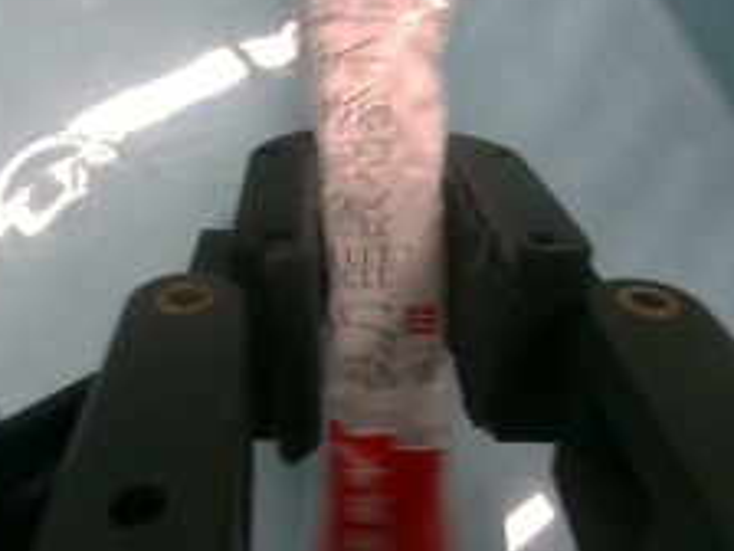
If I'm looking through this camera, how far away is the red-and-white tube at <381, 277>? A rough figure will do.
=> About 4 in from the camera.
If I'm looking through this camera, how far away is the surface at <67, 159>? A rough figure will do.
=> About 4 in from the camera.
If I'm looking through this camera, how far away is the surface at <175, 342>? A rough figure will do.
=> About 3 in from the camera.
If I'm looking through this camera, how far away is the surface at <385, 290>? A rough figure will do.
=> About 4 in from the camera.
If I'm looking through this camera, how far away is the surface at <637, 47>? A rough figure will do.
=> About 5 in from the camera.
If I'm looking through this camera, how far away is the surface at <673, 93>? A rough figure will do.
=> About 5 in from the camera.
